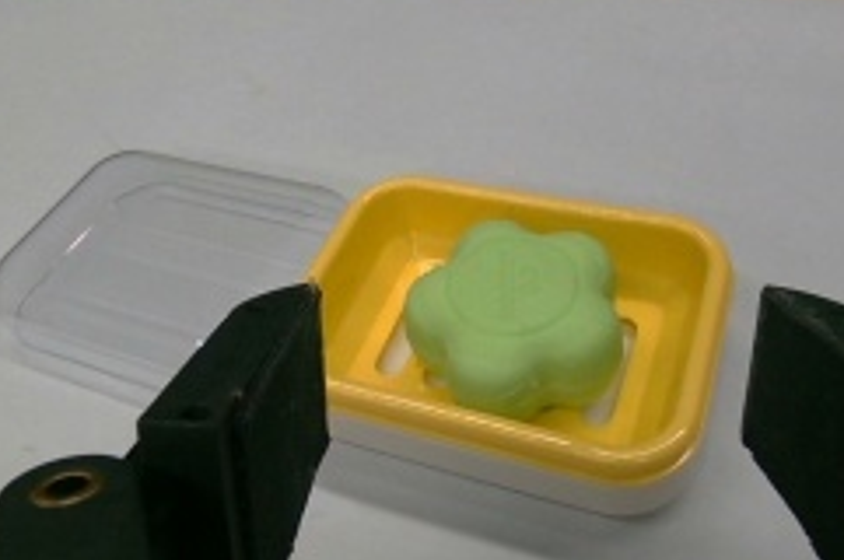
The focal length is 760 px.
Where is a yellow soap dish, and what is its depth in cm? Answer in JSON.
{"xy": [527, 456], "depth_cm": 20.1}
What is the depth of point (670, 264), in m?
0.24
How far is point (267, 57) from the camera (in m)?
0.40
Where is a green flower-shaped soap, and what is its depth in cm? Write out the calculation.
Position in the image: (513, 316)
Opposite edges: (404, 320), (621, 320)
Apparent size = 621 - 404 = 217 px
True size: about 6.2 cm
Distance from the camera = focal length * true size / apparent size = 760 * 6.2 / 217 = 21.7 cm
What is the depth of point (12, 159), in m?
0.37
